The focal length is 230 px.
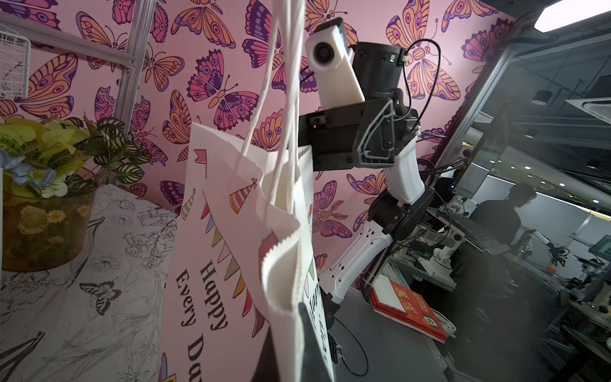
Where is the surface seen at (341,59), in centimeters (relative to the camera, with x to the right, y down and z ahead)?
(3.5, -12.4, 23.0)

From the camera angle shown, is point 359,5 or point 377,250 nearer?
point 377,250

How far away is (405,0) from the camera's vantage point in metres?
0.632

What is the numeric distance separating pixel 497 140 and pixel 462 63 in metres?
0.225

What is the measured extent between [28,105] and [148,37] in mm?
348

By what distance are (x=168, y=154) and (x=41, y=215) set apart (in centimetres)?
39.3

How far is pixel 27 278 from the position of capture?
41.0 cm

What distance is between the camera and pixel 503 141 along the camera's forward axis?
666 millimetres

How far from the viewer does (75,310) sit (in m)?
0.406

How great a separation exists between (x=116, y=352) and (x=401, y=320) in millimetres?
786

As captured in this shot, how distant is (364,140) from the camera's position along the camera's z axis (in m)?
0.217

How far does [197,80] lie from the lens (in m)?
0.690

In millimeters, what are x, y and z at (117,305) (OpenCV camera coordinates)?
(-380, 218, 447)

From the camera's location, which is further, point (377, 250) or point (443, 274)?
point (443, 274)

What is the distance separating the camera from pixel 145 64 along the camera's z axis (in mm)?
678

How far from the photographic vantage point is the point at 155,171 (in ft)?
2.531

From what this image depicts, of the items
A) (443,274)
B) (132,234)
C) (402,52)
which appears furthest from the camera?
(443,274)

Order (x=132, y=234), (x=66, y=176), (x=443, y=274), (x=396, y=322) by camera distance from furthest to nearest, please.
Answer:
(x=443, y=274) > (x=396, y=322) > (x=132, y=234) > (x=66, y=176)

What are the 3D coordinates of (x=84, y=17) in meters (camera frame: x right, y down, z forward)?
(-0.527, -0.386, 0.504)

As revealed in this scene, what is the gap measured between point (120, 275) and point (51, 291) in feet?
0.357

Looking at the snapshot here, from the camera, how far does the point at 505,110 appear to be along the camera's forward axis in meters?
0.562

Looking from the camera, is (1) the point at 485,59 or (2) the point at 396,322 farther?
(2) the point at 396,322

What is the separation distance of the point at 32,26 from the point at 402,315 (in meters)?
1.173
